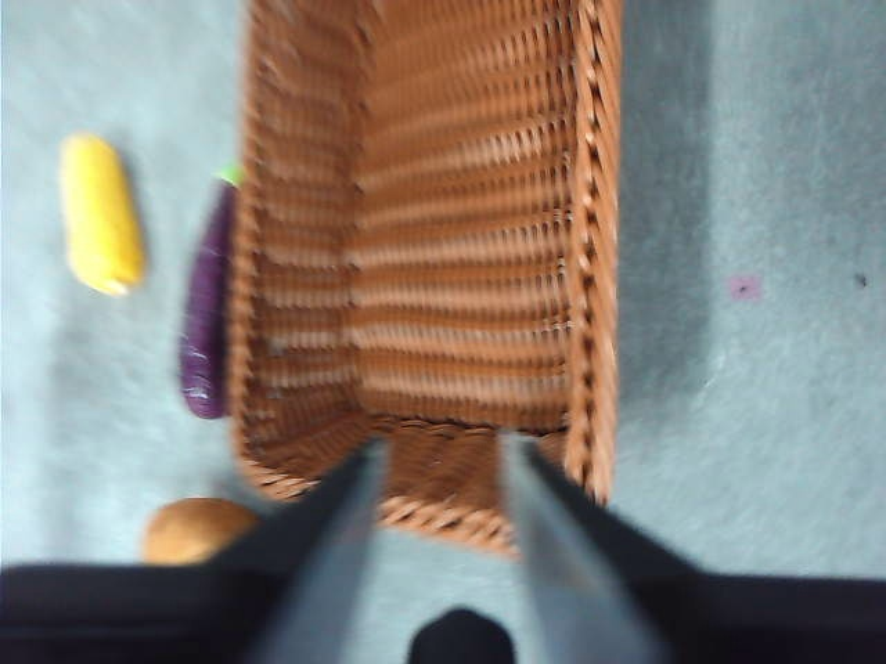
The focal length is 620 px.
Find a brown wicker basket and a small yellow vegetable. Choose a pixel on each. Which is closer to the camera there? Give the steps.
Brown wicker basket: at (422, 291), depth: about 30.1 cm
Small yellow vegetable: at (105, 256), depth: about 44.7 cm
Compare the depths: 30.1 < 44.7
Closer: brown wicker basket
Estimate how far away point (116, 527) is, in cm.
47.5
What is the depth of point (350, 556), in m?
0.093
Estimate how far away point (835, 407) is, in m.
0.220
